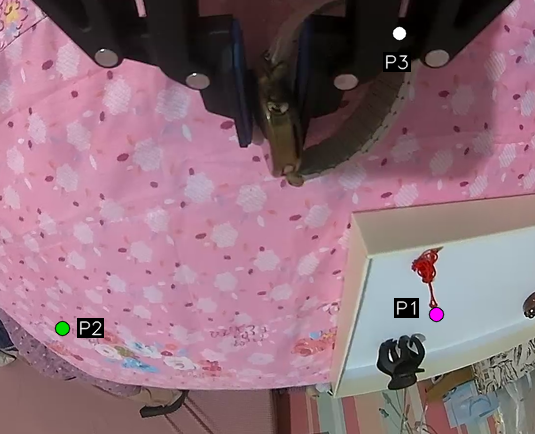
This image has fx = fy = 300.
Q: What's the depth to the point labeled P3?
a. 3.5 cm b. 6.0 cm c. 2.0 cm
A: b. 6.0 cm
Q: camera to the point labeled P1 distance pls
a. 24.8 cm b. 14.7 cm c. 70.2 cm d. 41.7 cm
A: a. 24.8 cm
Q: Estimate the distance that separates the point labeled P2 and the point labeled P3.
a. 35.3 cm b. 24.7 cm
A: a. 35.3 cm
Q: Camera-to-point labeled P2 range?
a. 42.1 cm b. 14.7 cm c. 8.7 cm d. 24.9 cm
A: d. 24.9 cm
